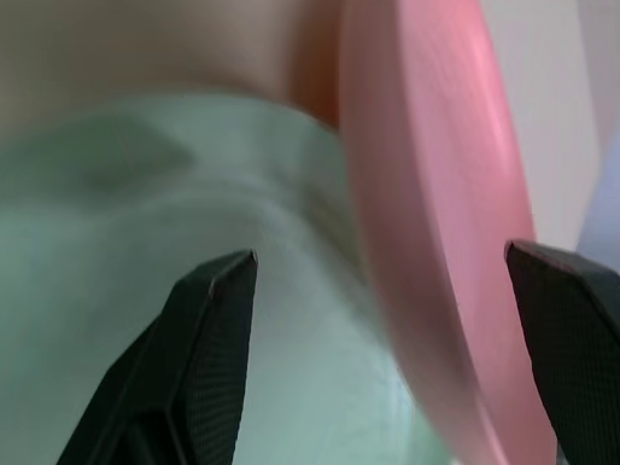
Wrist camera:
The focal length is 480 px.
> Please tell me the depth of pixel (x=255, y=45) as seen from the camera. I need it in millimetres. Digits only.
143
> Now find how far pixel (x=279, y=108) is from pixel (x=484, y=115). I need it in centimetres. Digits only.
12
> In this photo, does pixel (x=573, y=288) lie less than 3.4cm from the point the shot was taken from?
no
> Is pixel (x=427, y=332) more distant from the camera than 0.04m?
yes
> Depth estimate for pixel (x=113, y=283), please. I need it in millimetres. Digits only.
112
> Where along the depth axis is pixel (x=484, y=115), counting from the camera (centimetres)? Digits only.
22
